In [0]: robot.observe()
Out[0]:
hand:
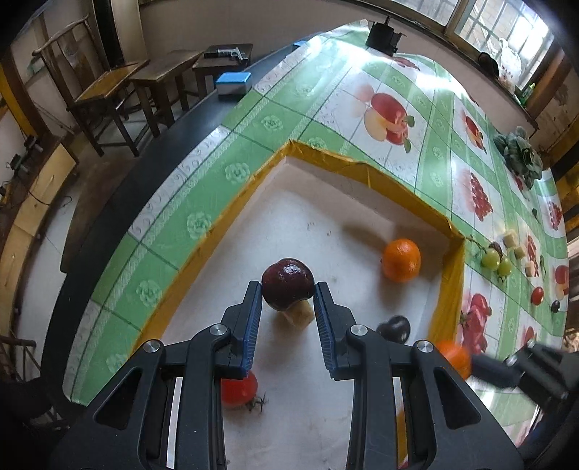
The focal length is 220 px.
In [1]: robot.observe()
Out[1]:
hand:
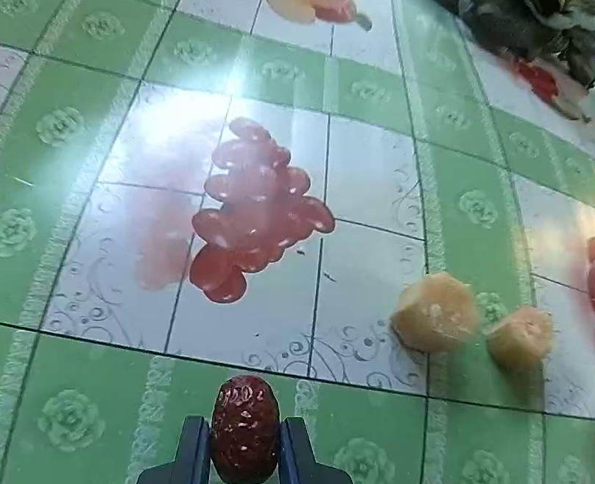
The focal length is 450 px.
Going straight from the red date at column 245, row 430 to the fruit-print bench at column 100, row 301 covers 8 centimetres.
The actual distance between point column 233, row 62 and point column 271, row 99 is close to 3 centimetres.
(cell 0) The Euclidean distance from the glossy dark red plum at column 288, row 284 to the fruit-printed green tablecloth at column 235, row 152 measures 14 centimetres.
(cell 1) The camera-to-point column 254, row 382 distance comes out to 12 centimetres.
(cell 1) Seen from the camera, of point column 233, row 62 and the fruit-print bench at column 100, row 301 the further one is point column 233, row 62.
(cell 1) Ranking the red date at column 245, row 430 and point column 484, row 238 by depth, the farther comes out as point column 484, row 238.
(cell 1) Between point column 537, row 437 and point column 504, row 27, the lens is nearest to point column 537, row 437.
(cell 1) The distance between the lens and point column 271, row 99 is 22 centimetres.
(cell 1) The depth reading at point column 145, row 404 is 13 centimetres.
